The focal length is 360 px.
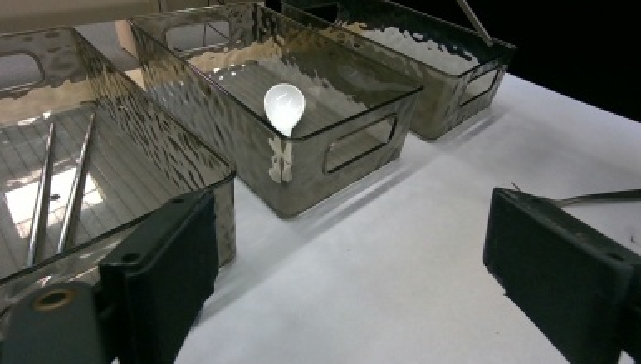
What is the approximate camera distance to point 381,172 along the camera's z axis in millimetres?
337

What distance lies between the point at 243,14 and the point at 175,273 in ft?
1.430

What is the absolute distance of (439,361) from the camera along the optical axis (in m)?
0.208

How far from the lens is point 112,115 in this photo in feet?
1.127

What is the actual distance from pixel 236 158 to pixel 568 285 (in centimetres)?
25.7

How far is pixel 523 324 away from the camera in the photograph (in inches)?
9.13

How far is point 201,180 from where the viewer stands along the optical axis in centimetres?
24.1

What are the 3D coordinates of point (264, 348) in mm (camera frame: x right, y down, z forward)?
(-32, 94, 204)

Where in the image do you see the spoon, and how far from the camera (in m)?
[283,107], 0.371 m

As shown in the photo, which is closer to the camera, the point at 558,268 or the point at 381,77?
the point at 558,268

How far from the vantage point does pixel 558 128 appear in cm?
44.1

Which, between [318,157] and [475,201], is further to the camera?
[475,201]

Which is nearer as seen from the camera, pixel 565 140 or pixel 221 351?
pixel 221 351

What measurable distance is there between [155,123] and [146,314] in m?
0.229

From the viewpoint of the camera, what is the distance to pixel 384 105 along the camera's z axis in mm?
278

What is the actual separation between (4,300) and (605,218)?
1.389ft

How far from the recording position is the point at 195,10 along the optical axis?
39.9 cm

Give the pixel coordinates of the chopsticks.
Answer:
[45,190]

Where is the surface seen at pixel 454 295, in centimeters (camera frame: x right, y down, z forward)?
(9.1, 7.7, 24.4)
